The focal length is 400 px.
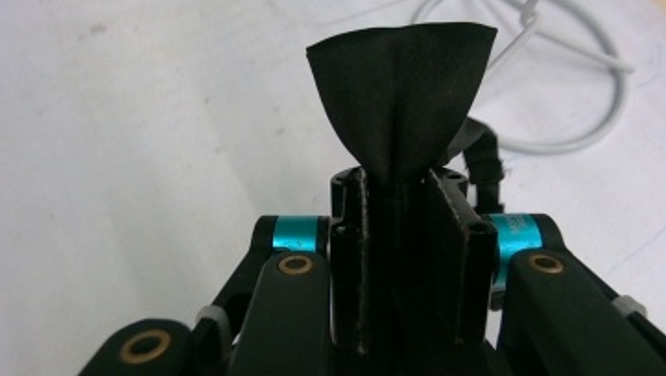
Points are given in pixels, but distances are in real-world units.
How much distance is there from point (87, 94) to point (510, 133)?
0.232m

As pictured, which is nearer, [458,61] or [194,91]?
[458,61]

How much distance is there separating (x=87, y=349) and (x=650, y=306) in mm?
253

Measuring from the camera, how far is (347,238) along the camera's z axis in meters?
0.078

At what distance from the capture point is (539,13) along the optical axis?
0.845 ft

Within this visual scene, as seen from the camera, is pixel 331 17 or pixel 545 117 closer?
pixel 545 117

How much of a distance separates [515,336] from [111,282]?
17.1 cm

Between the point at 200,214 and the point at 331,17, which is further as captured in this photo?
the point at 331,17

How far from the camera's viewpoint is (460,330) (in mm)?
80

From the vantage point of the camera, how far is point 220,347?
6.7 cm

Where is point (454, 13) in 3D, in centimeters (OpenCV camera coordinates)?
(8.0, -11.4, 25.7)

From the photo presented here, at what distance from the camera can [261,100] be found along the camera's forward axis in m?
0.223

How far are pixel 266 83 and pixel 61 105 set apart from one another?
0.107 meters

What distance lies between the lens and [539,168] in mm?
211

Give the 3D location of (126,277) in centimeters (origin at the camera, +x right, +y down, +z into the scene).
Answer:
(-9.1, 4.0, 18.2)

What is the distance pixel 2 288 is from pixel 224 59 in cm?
15.1

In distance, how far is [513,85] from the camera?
9.26 inches

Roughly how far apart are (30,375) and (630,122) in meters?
0.322

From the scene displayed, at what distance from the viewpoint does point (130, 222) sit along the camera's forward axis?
19.2 cm

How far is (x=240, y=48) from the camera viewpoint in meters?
0.238

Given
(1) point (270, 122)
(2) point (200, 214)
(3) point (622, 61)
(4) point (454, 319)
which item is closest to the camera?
(4) point (454, 319)

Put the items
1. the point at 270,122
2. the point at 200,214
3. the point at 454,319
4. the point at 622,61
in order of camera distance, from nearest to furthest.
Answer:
1. the point at 454,319
2. the point at 200,214
3. the point at 270,122
4. the point at 622,61

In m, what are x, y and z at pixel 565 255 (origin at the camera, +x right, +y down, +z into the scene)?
(0.042, 0.012, 0.071)
